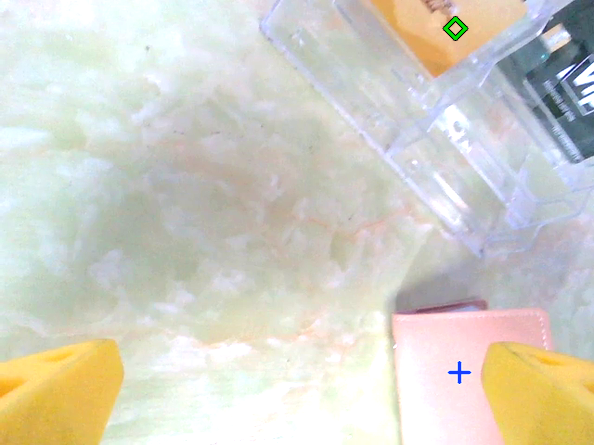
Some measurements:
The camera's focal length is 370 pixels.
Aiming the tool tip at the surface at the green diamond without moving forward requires 8.0 cm right and 6.9 cm up.
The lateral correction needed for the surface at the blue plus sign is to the right.
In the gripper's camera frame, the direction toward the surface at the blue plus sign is down.
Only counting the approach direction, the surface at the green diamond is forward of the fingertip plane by 15.0 cm.
